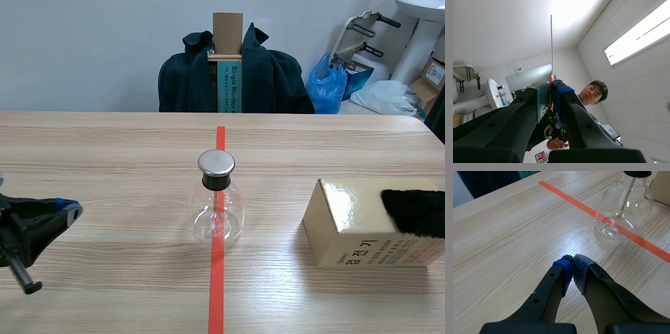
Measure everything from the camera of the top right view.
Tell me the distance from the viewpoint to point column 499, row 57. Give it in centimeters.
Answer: ~199.5 centimeters.
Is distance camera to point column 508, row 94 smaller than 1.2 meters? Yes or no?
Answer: No.
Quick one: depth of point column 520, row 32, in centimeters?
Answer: ~158.9 centimeters.
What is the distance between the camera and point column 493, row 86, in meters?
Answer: ~2.040 meters.
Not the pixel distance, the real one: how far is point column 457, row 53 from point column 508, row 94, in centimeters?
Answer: ~97.3 centimeters.
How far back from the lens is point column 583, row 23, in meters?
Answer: ~1.910 meters.
